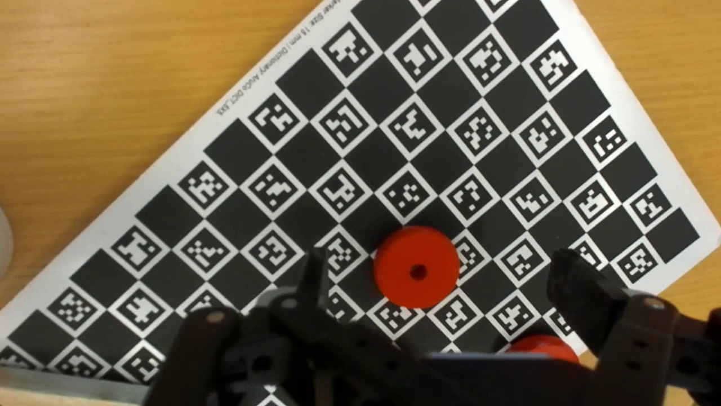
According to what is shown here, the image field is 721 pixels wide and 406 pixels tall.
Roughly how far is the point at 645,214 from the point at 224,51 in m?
0.197

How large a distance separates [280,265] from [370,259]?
1.57 inches

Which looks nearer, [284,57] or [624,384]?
[624,384]

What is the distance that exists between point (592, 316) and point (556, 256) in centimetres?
2.9

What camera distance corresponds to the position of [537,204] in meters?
0.184

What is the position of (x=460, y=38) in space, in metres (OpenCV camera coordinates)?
(0.039, -0.067, 0.165)

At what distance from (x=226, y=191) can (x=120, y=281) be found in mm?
61

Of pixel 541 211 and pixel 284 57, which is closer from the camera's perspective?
pixel 284 57

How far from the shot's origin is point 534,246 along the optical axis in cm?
18.9

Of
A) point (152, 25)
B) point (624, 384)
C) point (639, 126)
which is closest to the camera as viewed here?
point (624, 384)

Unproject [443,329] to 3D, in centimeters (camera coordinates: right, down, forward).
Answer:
(3.8, 5.8, 19.5)

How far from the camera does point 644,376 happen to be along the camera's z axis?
3.19 inches

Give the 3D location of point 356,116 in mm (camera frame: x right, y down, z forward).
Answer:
(-2, -36, 169)

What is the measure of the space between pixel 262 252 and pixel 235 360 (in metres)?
0.077

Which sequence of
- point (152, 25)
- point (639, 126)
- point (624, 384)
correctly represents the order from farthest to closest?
point (639, 126)
point (152, 25)
point (624, 384)

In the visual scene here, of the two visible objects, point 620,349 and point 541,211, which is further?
point 541,211

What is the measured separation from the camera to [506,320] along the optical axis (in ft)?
0.644

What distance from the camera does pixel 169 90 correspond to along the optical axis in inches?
6.50

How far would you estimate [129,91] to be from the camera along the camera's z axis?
0.164 meters

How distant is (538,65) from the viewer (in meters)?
0.170

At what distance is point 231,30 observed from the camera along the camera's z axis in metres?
0.162

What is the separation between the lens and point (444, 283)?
17.9 cm

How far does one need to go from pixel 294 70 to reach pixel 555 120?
111mm
